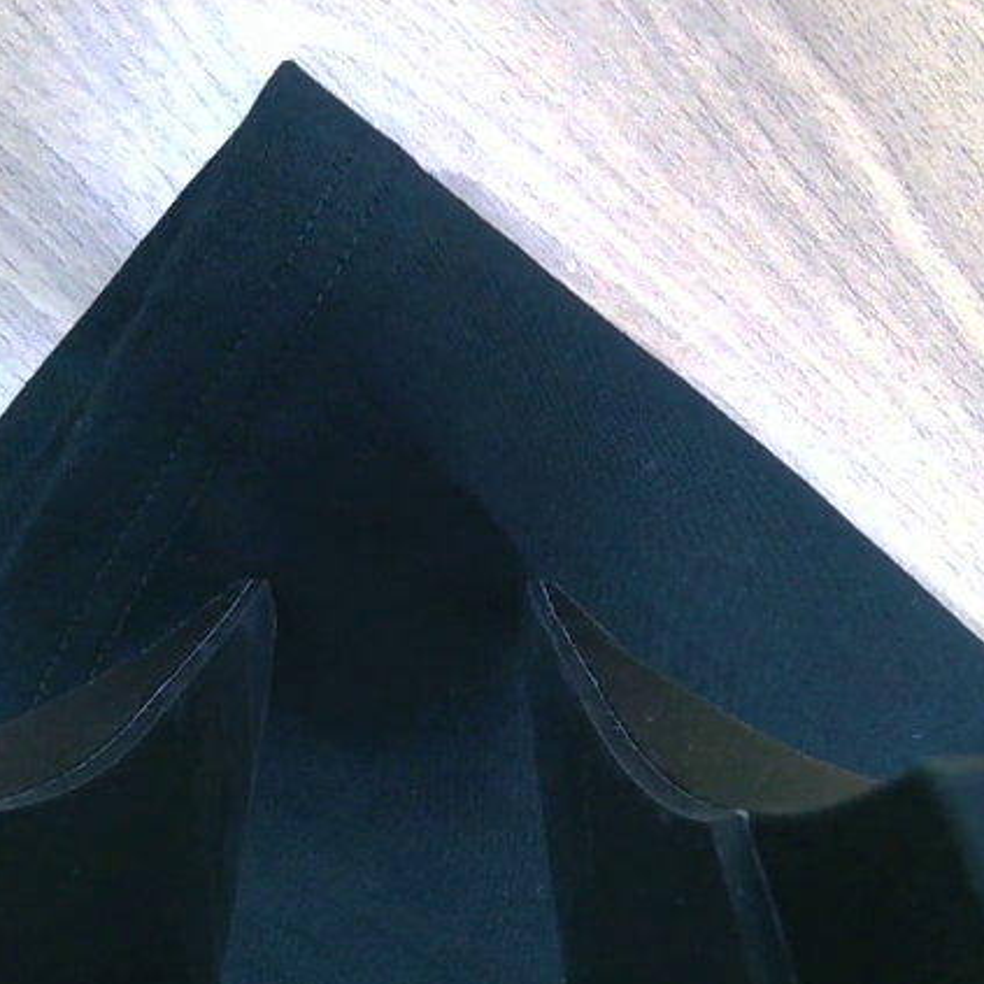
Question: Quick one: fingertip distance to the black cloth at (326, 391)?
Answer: 37 mm

